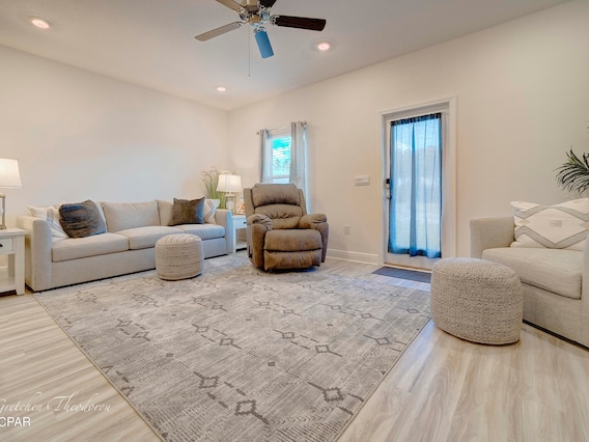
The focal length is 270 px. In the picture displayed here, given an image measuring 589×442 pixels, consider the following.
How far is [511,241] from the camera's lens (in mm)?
2389

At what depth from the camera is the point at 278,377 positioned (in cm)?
135

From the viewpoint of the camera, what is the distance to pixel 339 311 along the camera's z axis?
214cm

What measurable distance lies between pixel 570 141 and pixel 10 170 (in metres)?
5.16

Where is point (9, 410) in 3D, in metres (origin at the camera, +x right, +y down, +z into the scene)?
(-1.20, 0.80, 1.12)

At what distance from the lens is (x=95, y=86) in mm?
3698

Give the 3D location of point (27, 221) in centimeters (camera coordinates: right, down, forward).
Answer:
(-267, 0, 266)

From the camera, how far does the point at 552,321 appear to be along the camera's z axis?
1.77 m

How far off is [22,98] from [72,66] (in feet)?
2.40

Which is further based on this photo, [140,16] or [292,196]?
[292,196]

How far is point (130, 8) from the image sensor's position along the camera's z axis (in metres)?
2.43

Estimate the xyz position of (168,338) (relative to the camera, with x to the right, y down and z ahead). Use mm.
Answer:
(-799, 744, 1710)

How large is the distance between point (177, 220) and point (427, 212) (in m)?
3.38

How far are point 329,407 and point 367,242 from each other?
2783 mm

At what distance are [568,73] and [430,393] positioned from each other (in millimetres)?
3078

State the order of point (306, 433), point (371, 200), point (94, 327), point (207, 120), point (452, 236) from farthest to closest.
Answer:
point (207, 120) → point (371, 200) → point (452, 236) → point (94, 327) → point (306, 433)

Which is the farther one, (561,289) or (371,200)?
(371,200)

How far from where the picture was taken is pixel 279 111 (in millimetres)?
4604

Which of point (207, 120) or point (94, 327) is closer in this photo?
point (94, 327)

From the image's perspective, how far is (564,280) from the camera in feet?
5.51

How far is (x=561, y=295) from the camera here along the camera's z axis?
1.72 m

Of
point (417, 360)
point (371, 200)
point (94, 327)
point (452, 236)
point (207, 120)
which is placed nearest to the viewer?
point (417, 360)

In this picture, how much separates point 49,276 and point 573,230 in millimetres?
4530
